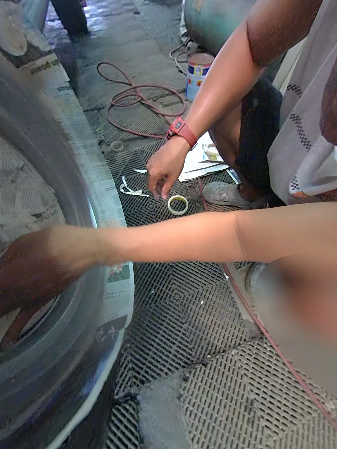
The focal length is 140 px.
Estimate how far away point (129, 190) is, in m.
0.695
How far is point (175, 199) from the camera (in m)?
0.658
